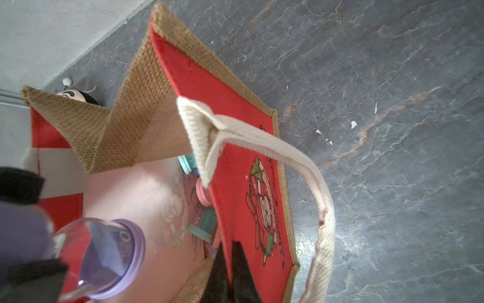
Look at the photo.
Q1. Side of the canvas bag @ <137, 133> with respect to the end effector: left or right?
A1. left

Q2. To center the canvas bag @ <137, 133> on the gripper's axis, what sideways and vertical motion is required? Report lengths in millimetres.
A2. 70 millimetres left / 45 millimetres up

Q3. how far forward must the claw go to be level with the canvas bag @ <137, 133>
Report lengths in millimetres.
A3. roughly 50 millimetres

